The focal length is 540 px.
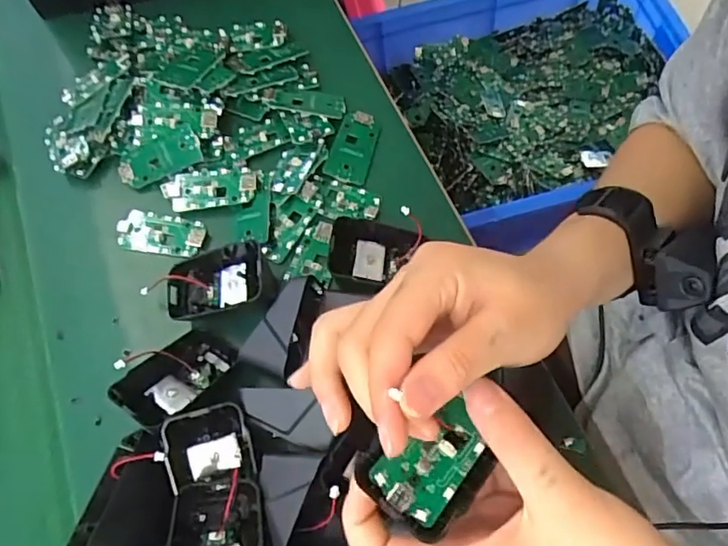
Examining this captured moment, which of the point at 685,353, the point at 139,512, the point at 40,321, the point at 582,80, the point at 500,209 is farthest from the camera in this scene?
the point at 582,80

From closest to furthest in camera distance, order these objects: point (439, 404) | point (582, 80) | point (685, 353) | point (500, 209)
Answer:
point (439, 404)
point (685, 353)
point (500, 209)
point (582, 80)

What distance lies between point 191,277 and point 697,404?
1.113 ft

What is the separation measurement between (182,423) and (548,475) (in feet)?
0.666

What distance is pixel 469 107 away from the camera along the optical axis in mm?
810

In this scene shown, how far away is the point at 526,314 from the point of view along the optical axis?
236 mm

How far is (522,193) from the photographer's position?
71.0cm

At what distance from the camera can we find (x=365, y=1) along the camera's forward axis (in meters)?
1.083

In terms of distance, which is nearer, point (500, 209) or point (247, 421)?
point (247, 421)

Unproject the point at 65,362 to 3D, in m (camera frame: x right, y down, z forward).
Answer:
(-0.200, 0.060, 0.380)

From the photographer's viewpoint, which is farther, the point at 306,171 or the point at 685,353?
the point at 306,171

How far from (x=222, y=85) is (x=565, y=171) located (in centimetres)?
47.8

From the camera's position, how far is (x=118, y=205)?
0.423 meters

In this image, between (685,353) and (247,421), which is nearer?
(247,421)

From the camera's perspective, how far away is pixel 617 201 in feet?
1.000

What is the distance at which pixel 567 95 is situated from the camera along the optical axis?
807 mm

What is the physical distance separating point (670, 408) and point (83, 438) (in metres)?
0.388

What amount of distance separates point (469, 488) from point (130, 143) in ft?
1.192

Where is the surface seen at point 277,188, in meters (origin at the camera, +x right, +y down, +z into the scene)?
(-0.063, -0.062, 0.407)

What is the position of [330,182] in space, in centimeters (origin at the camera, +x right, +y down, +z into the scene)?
(-2.5, -6.8, 41.5)

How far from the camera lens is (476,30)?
2.892ft

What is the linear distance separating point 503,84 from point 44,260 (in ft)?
2.202

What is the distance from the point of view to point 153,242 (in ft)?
1.334
